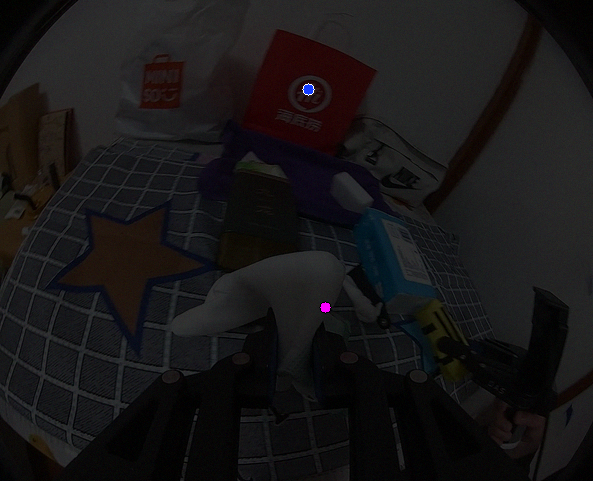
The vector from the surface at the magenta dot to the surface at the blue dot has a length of 44.6 cm.
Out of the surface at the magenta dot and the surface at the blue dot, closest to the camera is the surface at the magenta dot.
